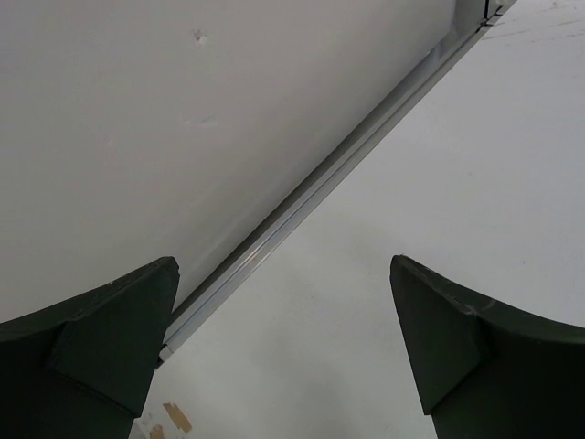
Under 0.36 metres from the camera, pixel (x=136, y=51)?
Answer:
Yes
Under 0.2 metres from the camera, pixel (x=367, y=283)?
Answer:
No
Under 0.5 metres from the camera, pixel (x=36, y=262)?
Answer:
Yes
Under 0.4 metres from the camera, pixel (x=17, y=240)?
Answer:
Yes
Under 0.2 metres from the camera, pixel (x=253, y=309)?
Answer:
No
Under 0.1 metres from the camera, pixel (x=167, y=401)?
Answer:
No
